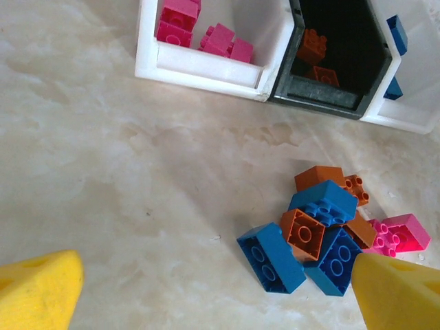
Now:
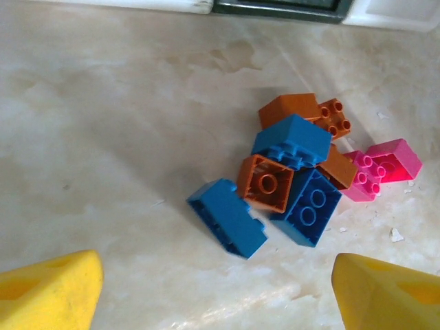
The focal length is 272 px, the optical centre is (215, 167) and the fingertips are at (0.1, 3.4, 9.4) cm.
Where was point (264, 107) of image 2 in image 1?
[299, 174]
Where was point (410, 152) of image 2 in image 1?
[420, 226]
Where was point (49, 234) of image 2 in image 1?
[130, 250]
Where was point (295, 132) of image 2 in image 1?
[330, 193]
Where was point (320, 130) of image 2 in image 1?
[349, 194]
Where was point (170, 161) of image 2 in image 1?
[226, 206]
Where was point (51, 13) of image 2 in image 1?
[155, 88]
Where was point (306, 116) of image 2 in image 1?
[336, 184]
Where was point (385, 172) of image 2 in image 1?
[399, 241]
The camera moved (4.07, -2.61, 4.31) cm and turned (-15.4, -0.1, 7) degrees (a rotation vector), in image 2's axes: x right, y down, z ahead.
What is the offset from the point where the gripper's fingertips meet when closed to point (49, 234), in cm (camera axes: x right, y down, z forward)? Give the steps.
Same point in image 1: (130, 250)
Lens distortion: small
Corrected for the turn = (130, 250) rotated by (15.4, 0.1, -7) degrees = (140, 184)
Disparity in x = 140 - 49 = 91 px
Pixels from centre = 140 - 215 = -75 px
Depth = (focal length * move right - pixels from centre * move ahead) / disparity = (272 * 4.07 - (-75) * 4.31) / 91 = (1107.04 - (-323.25)) / 91 = 1430.29 / 91 = 15.7 cm
Right of the camera ~ -9.7 cm
Down from the camera ~ 4.0 cm
Offset = (right, down, depth) - fingertips = (-9.7, 4.0, 15.7) - (0.1, 3.4, 9.4) = (-9.8, 0.6, 6.3) cm
If I closed now, would that point be between the fingertips? no
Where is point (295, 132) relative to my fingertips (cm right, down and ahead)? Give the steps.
Same point in image 1: (330, 193)
Lens distortion: small
Corrected for the turn = (330, 193) rotated by (15.4, 0.1, -7) degrees = (330, 105)
Disparity in x = 330 - 295 = 35 px
Pixels from centre = 330 - 215 = 115 px
Depth = (focal length * move right - pixels from centre * move ahead) / disparity = (272 * 4.07 - 115 * 4.31) / 35 = (1107.04 - 495.65) / 35 = 611.39 / 35 = 17.5 cm
Right of the camera = (x - centre x) * depth / focal length = (295 - 215) * 17.5 / 272 = 5.1 cm
Down from the camera = (y - centre y) * depth / focal length = (132 - 167) * 17.5 / 272 = -2.3 cm
Offset = (right, down, depth) - fingertips = (5.1, -2.3, 17.5) - (0.1, 3.4, 9.4) = (5.0, -5.7, 8.1) cm
If I closed now, would that point be between the fingertips? no
